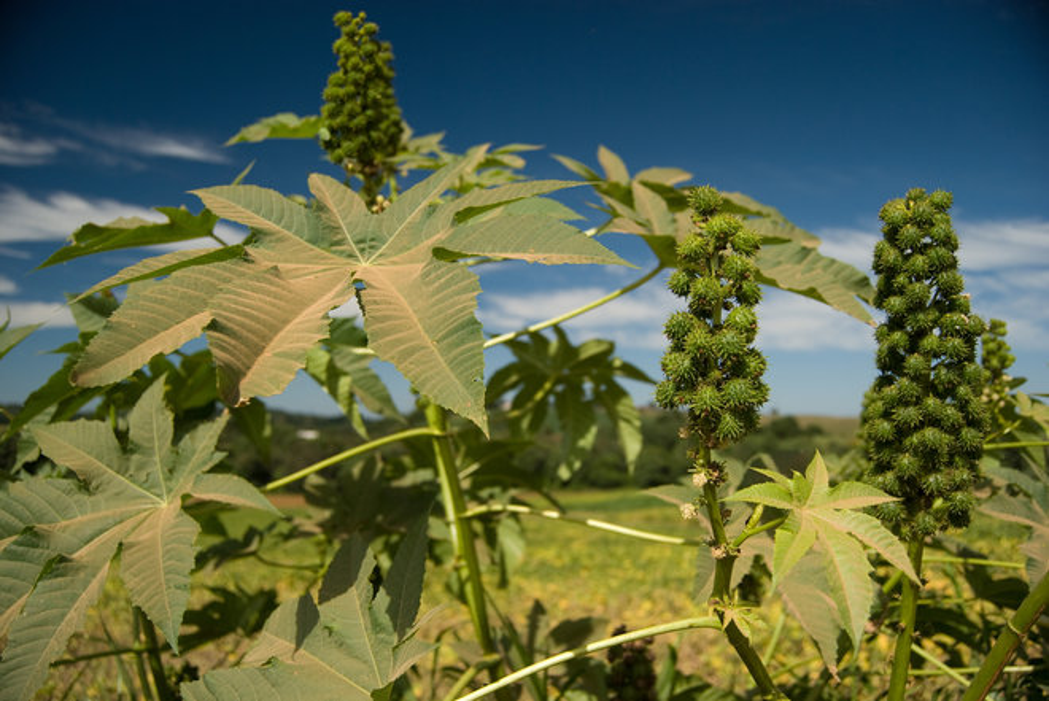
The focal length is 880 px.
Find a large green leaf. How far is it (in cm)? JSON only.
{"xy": [321, 277], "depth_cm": 55.4}
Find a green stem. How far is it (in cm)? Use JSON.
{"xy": [461, 528], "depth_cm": 75.0}
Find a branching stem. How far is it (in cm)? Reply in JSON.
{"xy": [580, 520], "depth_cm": 71.2}
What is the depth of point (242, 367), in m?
0.473
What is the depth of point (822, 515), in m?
0.459
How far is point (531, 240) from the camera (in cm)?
54.5
